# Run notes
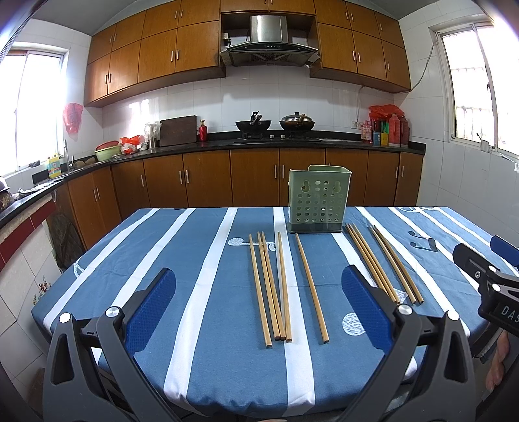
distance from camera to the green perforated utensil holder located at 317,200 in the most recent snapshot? The depth is 411 mm.
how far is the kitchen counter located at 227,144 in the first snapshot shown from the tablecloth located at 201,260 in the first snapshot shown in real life Around 1255 mm, point to point.
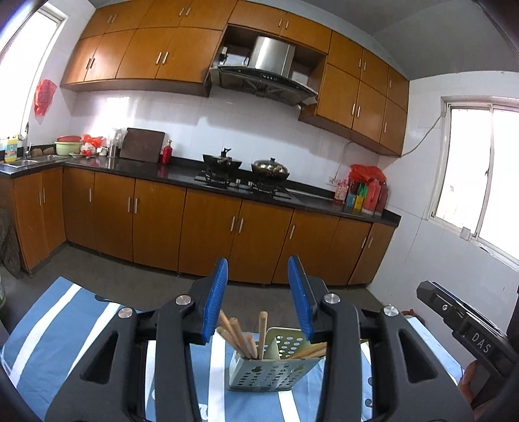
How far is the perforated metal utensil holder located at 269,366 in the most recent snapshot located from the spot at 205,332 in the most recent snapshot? Estimated: 237 mm.
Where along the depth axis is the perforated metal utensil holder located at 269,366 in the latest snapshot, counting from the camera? That's 224 mm.
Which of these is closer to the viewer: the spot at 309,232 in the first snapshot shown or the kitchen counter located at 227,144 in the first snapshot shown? The closer one is the spot at 309,232 in the first snapshot shown.
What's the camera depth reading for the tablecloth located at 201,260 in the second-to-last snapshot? It's 353 mm away.
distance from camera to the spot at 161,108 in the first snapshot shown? The camera is 1782 mm from the spot at 161,108 in the first snapshot shown.
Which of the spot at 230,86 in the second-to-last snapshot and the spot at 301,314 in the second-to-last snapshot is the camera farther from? The farther one is the spot at 230,86 in the second-to-last snapshot.
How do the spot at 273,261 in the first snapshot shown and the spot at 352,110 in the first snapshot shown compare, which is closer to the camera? The spot at 273,261 in the first snapshot shown is closer to the camera.
